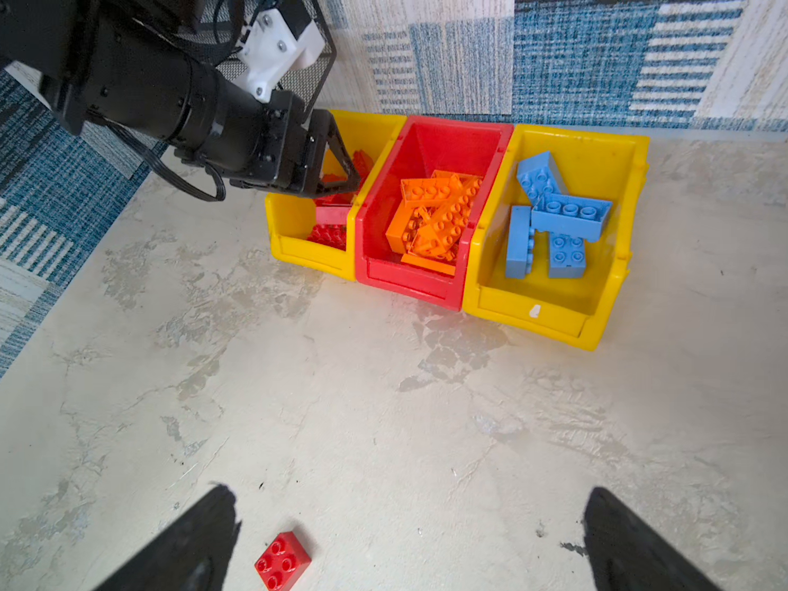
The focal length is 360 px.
**Question:** How far should I advance the hand so its fingertips are level with the small glossy red brick at (283, 563) (centimeters)?
**Answer:** 11.4 centimetres

**Question:** Given the gripper's current pointing direction, how far ahead of the fingertips is the yellow bin at (561, 309) (centimeters)?
**Answer:** 21.0 centimetres

**Question:** in the cam frame, jaws up or down toward the small glossy red brick at (283, 563)
**Answer:** down

**Question:** The yellow bin at (561, 309), left of the hand or right of it?
**Answer:** right

**Question:** Looking at the image, how far left or right of the fingertips is the small glossy red brick at (283, 563) (centimeters)?
**Answer:** 10.1 centimetres to the left

